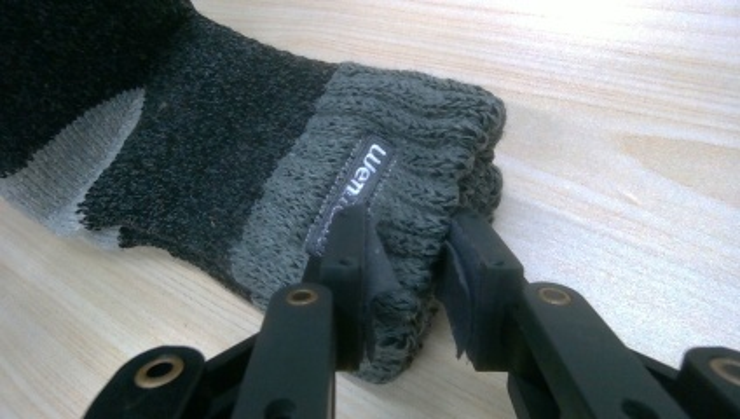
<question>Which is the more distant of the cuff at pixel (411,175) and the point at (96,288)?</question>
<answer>The point at (96,288).</answer>
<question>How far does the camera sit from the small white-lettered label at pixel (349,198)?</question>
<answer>~10.5 cm.</answer>
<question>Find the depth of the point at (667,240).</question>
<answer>~11.9 cm.</answer>
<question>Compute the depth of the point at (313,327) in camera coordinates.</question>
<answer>~6.1 cm.</answer>
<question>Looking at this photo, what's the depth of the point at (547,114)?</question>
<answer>~14.3 cm.</answer>
